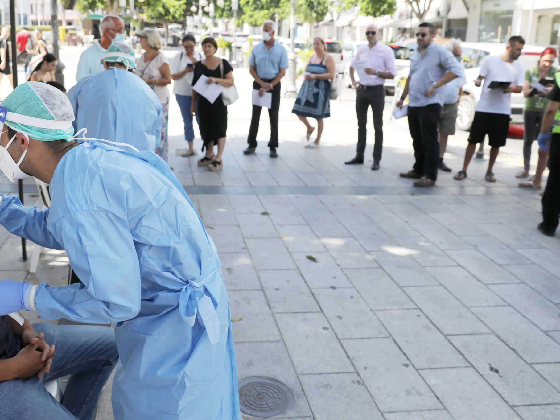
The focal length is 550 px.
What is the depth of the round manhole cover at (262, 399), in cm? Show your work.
Endpoints: (239, 396), (292, 396)
Actual size: about 28.1 cm
Apparent size = 292 - 239 = 53 px
Depth = focal length * actual size / apparent size = 550 * 28.1 / 53 = 291.6 cm
